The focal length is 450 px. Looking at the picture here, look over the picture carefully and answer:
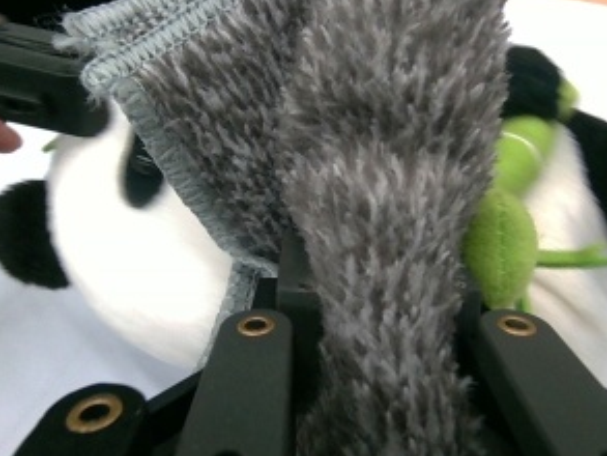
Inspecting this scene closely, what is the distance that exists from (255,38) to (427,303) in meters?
0.073

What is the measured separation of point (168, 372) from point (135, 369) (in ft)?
0.076

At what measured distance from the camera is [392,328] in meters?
0.072

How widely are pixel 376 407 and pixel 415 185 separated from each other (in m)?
0.037

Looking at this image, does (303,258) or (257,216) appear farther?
(257,216)

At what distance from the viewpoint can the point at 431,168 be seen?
7.7 cm

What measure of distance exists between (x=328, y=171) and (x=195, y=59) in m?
0.048

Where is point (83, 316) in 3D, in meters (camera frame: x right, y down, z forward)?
(-0.145, 0.058, 0.302)

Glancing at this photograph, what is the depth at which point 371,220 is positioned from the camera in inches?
2.99

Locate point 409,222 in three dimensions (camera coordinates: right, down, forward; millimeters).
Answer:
(18, -1, 75)

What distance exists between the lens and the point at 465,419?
0.066m

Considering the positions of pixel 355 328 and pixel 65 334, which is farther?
pixel 65 334

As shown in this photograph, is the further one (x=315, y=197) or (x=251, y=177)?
(x=251, y=177)

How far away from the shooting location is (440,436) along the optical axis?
0.213ft

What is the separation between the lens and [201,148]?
110 millimetres

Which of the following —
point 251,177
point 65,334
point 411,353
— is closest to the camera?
point 411,353

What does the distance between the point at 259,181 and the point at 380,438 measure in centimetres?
6.9

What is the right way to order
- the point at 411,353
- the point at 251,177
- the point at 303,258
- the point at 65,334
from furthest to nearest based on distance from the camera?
the point at 65,334 → the point at 251,177 → the point at 303,258 → the point at 411,353

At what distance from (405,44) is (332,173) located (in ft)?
0.085

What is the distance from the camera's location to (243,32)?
4.17 inches

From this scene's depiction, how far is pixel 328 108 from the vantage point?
0.082 metres

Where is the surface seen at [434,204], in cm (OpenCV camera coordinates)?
(2.2, -0.4, 7.6)

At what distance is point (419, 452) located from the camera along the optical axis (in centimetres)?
6.5
